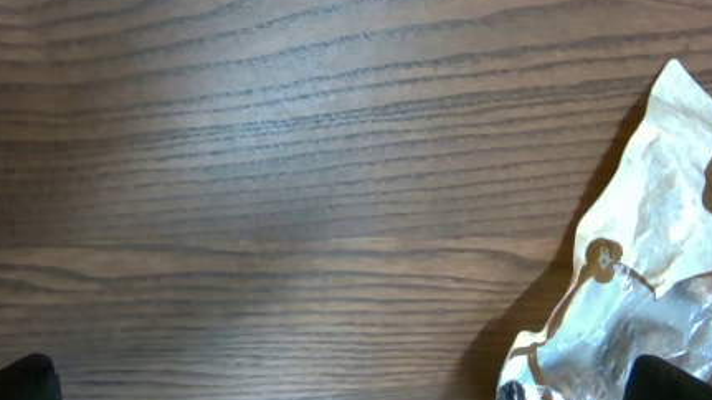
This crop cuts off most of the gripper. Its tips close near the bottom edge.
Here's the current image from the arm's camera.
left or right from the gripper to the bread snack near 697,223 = Right.
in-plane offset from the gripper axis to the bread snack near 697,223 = 18 cm right, 6 cm down.
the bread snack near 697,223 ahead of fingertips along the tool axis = 16 cm.
